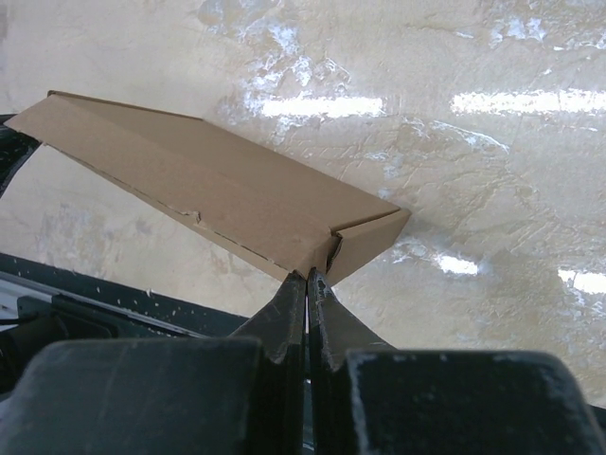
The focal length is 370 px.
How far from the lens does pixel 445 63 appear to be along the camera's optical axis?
9.39 inches

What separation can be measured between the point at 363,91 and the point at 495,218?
0.126 metres

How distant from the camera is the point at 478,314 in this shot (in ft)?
0.832

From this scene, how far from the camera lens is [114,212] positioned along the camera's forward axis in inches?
16.06

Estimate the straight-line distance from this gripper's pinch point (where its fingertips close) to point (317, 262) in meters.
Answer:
0.012

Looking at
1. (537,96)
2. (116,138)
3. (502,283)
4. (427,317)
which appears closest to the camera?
(116,138)

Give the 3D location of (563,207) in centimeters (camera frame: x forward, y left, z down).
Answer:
(22.2, -15.3, -1.6)

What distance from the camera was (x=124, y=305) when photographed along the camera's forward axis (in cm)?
42.6

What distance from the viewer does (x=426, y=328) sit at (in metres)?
0.272

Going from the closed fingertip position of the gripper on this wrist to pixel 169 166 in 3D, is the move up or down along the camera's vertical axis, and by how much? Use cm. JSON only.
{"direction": "up", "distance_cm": 5.1}

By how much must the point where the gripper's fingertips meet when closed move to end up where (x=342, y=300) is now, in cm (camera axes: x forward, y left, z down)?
(14.9, -2.7, 3.6)

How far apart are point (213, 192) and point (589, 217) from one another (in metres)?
0.214

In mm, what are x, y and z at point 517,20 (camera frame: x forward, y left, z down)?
(218, -123, -126)

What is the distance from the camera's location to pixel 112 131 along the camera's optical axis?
0.644 ft

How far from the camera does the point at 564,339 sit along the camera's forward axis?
23.3cm

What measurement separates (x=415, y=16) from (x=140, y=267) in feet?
1.145

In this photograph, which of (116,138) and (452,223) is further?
(452,223)

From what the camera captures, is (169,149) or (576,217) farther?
(576,217)

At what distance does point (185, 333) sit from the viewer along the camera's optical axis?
0.389 m

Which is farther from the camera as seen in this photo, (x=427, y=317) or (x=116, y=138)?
(x=427, y=317)

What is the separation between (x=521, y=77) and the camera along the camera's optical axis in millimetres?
221

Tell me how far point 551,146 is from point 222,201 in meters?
0.194

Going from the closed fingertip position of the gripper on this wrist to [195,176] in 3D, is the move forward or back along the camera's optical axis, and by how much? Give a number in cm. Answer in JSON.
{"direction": "forward", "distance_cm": 3.0}

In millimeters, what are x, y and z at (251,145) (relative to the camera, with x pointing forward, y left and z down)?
(297, 47, -70)

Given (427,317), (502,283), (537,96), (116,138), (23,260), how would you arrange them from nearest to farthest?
(116,138), (537,96), (502,283), (427,317), (23,260)

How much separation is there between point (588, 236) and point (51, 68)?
0.535m

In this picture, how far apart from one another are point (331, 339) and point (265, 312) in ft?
0.084
